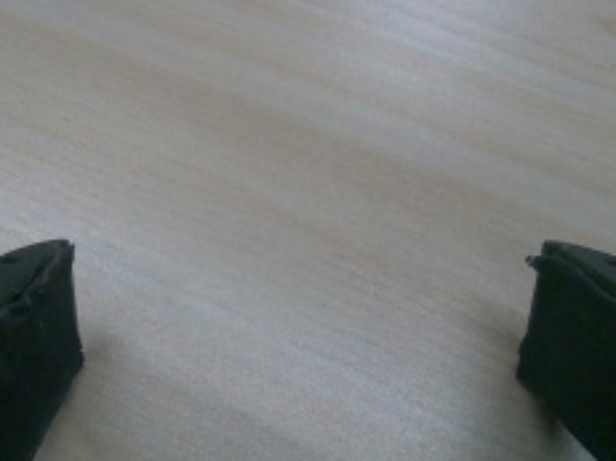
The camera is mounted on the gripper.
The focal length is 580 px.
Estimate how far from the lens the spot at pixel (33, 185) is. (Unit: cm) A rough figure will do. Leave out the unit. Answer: 12
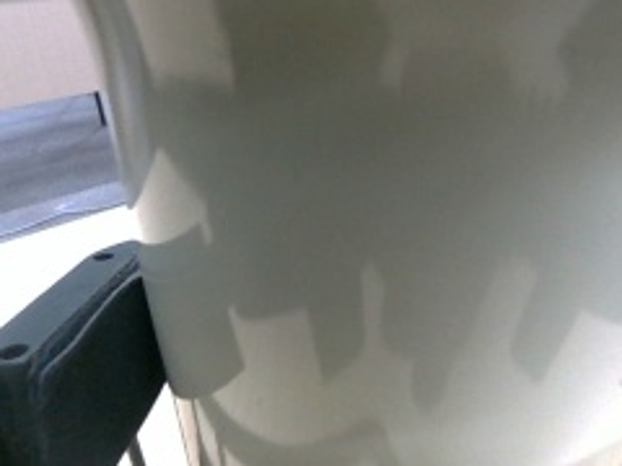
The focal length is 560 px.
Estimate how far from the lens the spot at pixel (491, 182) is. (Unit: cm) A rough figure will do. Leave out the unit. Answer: 4
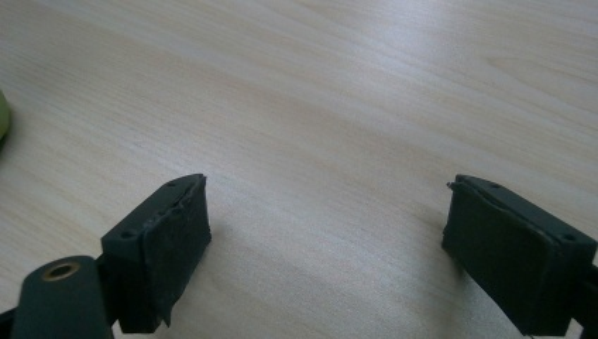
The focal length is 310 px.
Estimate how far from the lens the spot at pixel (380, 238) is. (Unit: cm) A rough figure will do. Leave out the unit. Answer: 10
